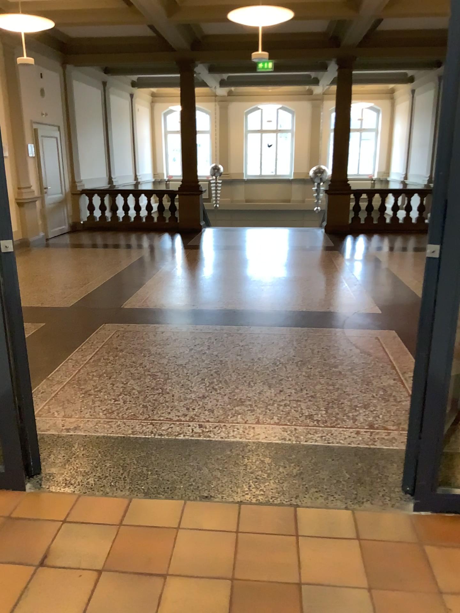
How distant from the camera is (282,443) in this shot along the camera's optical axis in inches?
111

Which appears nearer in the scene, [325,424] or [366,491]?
[366,491]

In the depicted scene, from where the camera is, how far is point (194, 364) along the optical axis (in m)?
3.90

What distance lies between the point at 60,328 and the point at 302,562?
3.35m

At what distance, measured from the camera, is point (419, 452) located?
7.31 feet

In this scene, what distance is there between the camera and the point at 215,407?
323 cm

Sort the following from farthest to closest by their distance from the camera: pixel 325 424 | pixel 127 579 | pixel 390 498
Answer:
pixel 325 424 > pixel 390 498 > pixel 127 579

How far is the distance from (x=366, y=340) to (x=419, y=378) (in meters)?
2.19

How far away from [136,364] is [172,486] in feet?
5.15

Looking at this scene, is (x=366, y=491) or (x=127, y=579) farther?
(x=366, y=491)

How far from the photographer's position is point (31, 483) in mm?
2432

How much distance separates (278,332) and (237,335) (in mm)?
369

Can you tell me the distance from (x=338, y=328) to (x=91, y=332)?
2.23m

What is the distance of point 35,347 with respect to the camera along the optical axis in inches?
167

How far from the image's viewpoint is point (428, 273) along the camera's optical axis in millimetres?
2090

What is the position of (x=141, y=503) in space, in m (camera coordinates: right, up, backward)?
(-0.40, -0.92, -2.31)

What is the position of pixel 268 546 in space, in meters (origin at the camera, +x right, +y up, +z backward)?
(0.16, -0.99, -2.05)

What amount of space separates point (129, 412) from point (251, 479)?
1.01 metres

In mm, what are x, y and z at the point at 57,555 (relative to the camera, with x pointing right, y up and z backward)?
(-677, -1009, -2006)

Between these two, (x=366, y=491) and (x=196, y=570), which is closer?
(x=196, y=570)

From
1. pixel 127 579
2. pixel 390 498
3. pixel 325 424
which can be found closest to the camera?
pixel 127 579

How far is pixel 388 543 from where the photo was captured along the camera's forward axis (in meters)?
2.06

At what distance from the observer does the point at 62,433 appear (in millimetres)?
2900
